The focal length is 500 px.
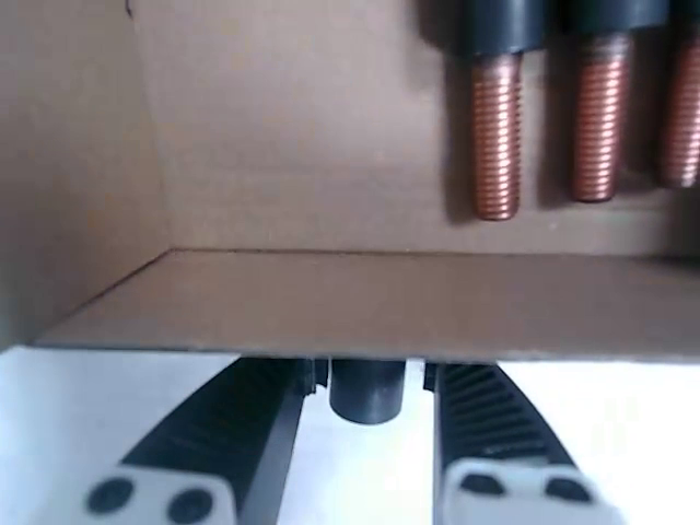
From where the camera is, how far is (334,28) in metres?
0.10

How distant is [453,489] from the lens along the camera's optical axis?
0.244 ft

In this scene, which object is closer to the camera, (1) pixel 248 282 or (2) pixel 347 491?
(1) pixel 248 282

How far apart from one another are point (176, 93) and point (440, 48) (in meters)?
0.06

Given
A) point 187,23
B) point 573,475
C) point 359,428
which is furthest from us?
point 359,428

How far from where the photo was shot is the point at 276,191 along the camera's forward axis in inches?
4.61

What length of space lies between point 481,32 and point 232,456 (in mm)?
88

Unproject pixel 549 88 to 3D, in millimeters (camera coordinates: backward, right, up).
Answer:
(-103, 42, 35)

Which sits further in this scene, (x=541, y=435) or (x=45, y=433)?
(x=45, y=433)

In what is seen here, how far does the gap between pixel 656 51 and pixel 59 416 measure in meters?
0.18

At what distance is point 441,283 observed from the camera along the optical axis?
0.10 metres

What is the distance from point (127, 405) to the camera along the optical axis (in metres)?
0.15

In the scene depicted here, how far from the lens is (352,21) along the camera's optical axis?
0.10m

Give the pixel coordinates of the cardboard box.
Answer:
(329, 307)

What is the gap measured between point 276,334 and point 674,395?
4.44 inches

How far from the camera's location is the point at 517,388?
4.11 inches

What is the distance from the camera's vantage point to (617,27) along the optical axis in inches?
3.50

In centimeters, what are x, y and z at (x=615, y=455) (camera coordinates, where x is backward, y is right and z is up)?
(-13.9, 7.5, -5.5)
